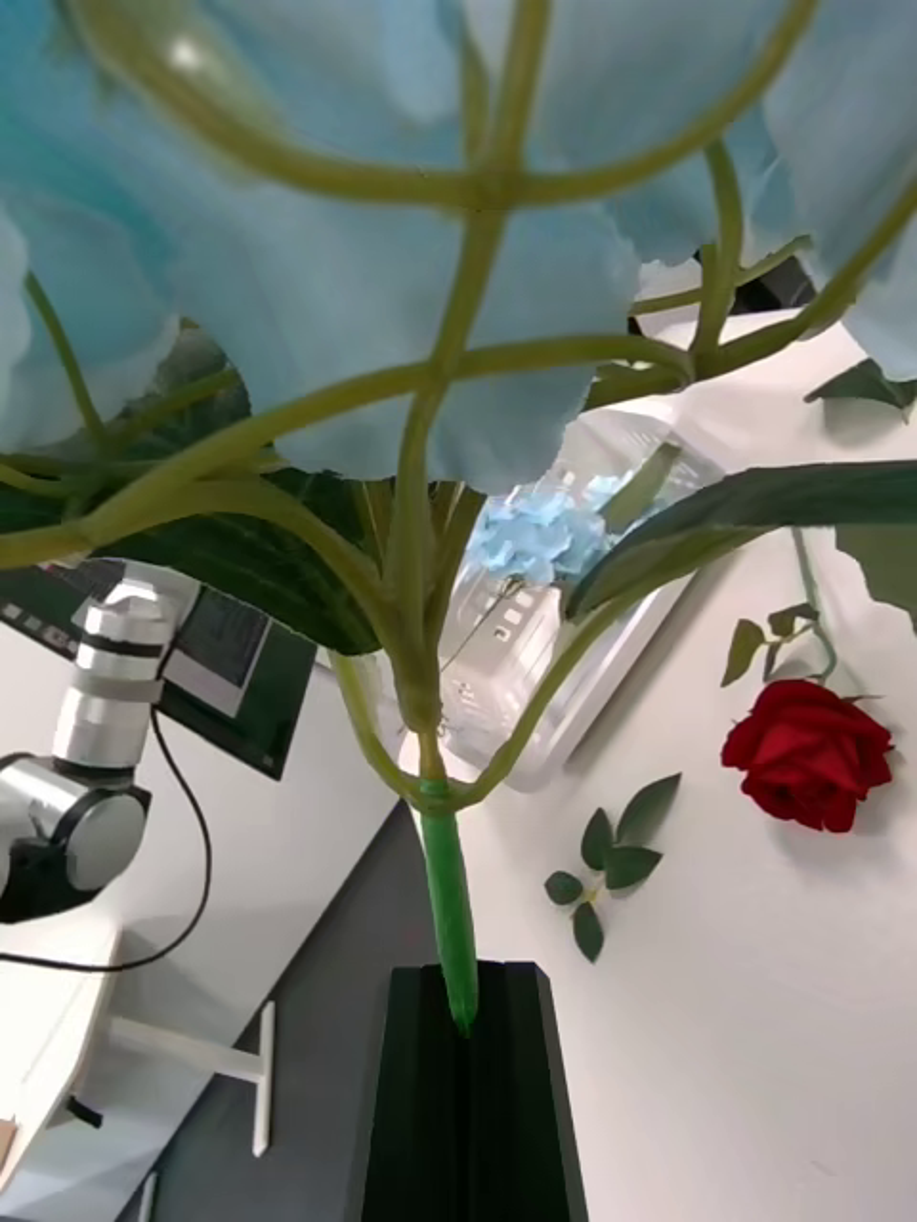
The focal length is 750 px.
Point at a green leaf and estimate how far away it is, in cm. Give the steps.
Pixel: (644, 812)
Endpoints: (626, 842), (665, 777)
Size in pixels = √((665 - 626)² + (842 - 777)²) = 76 px
Physical size ≈ 6.2 cm
Depth = focal length · physical size / size in pixels = 750 · 6.2 / 76 = 61.2 cm
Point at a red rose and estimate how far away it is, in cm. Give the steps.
Pixel: (807, 753)
Endpoints: (766, 812), (850, 703)
Size in pixels = √((850 - 766)² + (812 - 703)²) = 138 px
Physical size ≈ 8.3 cm
Depth = focal length · physical size / size in pixels = 750 · 8.3 / 138 = 45.1 cm
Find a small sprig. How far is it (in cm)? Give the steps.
Pixel: (619, 860)
Endpoints: (571, 919), (662, 778)
Size in pixels = √((662 - 571)² + (919 - 778)²) = 168 px
Physical size ≈ 13.8 cm
Depth = focal length · physical size / size in pixels = 750 · 13.8 / 168 = 61.6 cm
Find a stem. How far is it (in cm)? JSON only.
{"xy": [803, 558], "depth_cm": 58.8}
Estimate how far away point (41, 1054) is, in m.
2.908
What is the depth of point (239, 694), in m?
1.500
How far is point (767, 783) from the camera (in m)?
0.454
